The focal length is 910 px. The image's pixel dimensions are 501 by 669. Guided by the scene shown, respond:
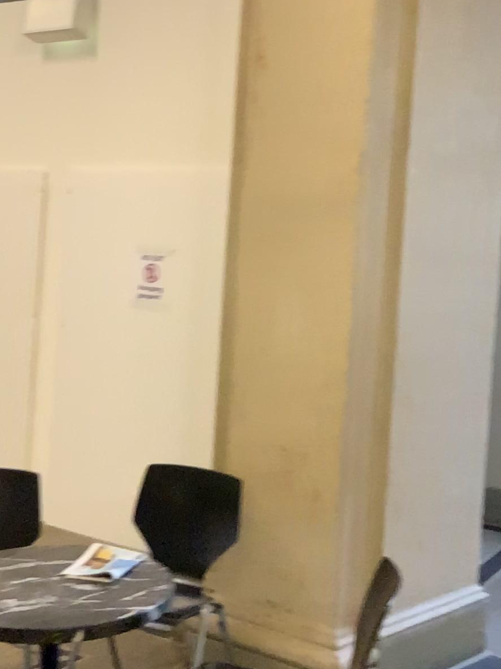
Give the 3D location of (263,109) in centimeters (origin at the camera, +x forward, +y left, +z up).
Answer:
(351, -5, 88)

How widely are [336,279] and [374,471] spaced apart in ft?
2.48

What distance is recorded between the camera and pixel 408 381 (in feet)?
11.7

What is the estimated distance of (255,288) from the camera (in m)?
3.54

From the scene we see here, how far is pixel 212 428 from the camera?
470cm

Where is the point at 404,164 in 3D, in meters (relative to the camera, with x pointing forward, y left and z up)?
(3.40, -0.58, 0.64)

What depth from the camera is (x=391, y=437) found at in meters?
3.58

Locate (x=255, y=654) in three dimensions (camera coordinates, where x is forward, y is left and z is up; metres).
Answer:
(3.49, -0.02, -1.20)

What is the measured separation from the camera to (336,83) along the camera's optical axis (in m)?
3.34

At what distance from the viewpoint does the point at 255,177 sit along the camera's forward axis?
353 cm

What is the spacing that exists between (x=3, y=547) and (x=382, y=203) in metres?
1.82

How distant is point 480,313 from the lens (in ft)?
12.3

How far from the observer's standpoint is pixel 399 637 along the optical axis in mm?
3589

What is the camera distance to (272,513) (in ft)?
11.6
